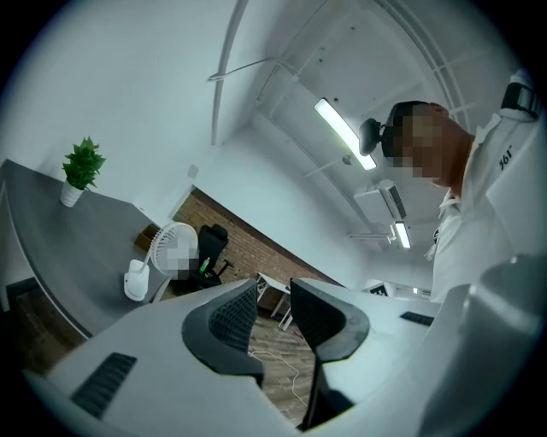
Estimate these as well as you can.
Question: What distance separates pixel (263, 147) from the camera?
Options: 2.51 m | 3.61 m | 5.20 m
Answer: 2.51 m

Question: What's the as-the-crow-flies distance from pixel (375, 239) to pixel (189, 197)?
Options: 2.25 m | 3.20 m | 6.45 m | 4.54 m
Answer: 4.54 m

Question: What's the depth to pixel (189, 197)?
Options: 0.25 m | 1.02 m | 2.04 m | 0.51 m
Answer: 2.04 m

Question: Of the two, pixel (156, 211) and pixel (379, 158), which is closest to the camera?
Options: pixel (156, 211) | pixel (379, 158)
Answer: pixel (156, 211)

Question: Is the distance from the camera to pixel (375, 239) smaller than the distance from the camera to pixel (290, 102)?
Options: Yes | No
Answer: No

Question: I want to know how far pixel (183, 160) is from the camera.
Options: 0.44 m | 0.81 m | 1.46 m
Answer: 1.46 m

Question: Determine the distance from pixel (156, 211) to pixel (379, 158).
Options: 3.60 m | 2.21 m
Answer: 3.60 m

